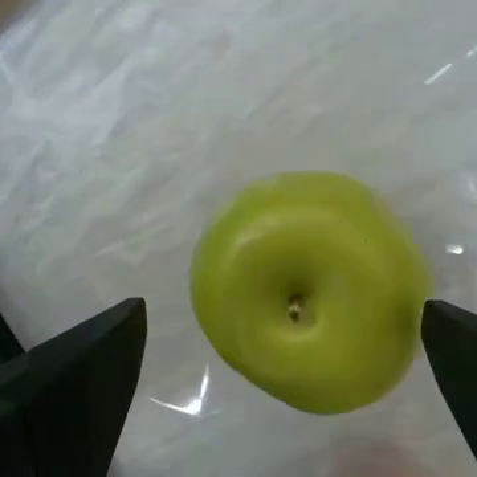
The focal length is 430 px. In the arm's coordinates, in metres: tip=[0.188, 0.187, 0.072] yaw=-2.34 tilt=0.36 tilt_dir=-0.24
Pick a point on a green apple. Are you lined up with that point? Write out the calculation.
Green apple: at (306, 308)
Where the gripper would land: (297, 297)
Offset right in the picture ≈ 0.003 m
Offset up in the picture ≈ -0.003 m
Picture right, in the arm's axes = (cos(yaw), sin(yaw)) = (cos(-2.34), sin(-2.34)) = (-0.696, -0.718)
Picture up, in the arm's axes = (-sin(yaw), cos(yaw)) = (0.718, -0.696)
Move = offset right · picture right + offset up · picture up = 0.003 · (-0.696, -0.718) + (-0.003) · (0.718, -0.696) = (-0.004, 0.000) m
Goal = tip + move = (0.188, 0.187) + (-0.004, 0.000) = (0.184, 0.187) m
Distance to move = √((-0.004)² + 0.000²) = 0.004 m
Lined up (within 0.02 m)? 0.004 < 0.02, so yes
